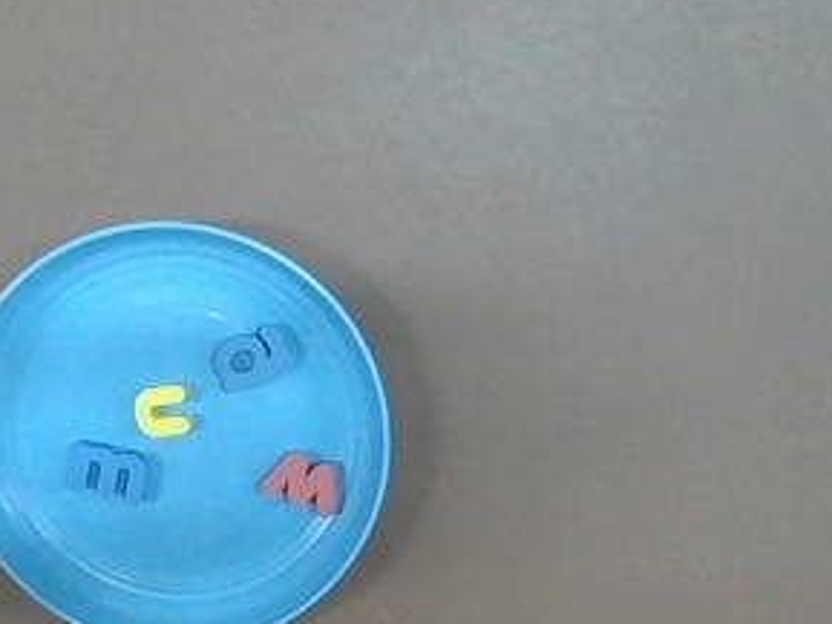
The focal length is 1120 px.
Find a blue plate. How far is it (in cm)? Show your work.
Location: (177, 521)
Endpoints: (15, 280), (327, 591)
Size in the image = √((327 - 15)² + (591 - 280)²) = 441 px
Real size ≈ 19.7 cm
Depth = focal length × real size / size in the image = 1120 × 19.7 / 441 = 50.0 cm
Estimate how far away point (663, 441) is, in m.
0.514
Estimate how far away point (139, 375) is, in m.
0.513
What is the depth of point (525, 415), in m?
0.514
